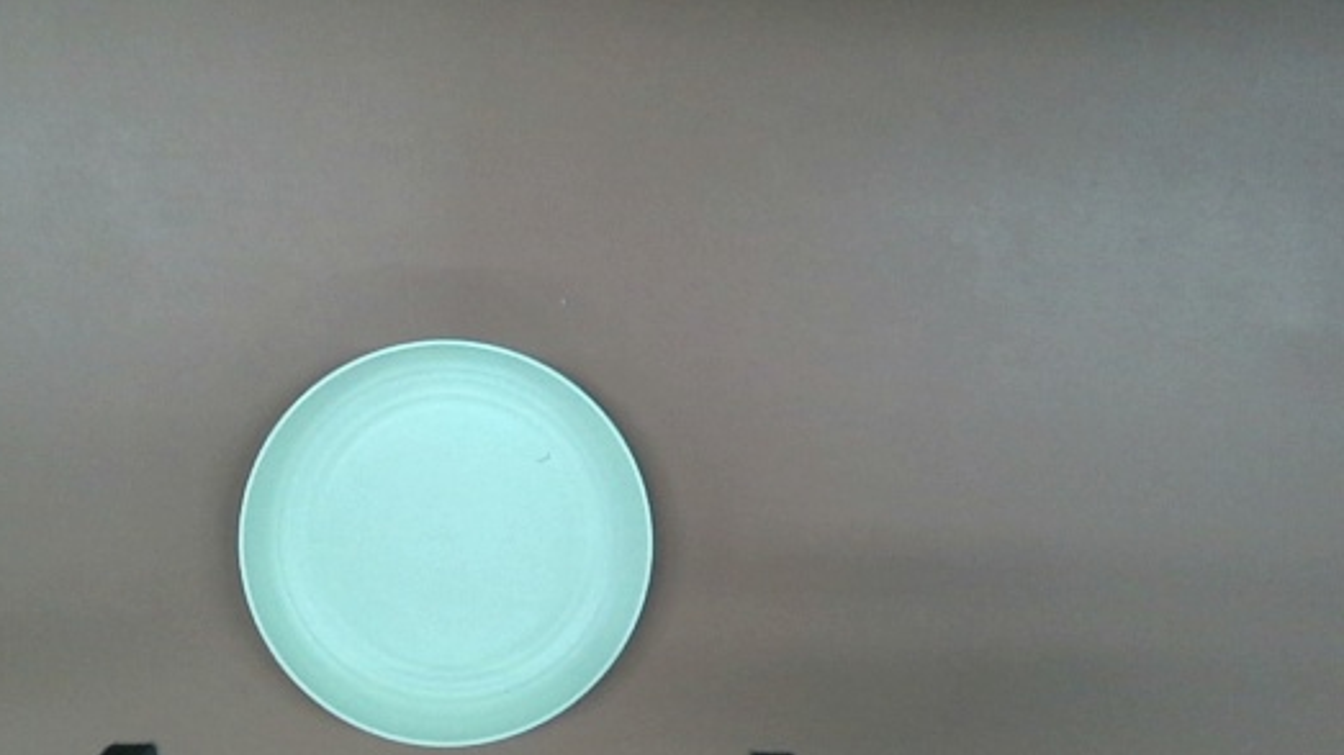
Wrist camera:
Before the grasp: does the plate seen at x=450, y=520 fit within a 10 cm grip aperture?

no

